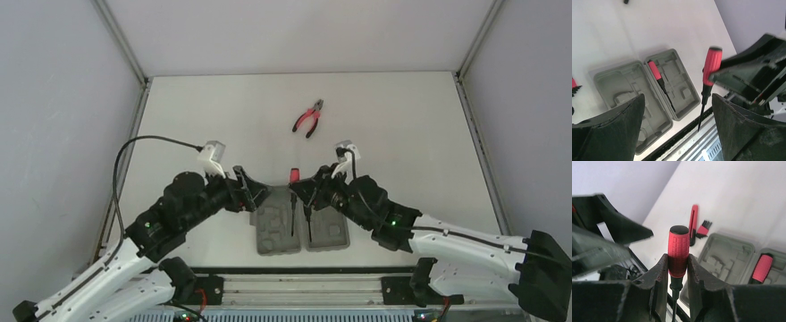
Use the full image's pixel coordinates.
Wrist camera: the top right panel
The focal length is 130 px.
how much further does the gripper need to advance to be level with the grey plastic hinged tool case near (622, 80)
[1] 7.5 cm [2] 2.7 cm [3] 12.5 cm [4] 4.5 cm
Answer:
[3] 12.5 cm
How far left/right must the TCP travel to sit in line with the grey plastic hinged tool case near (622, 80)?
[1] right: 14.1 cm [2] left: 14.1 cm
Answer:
[2] left: 14.1 cm
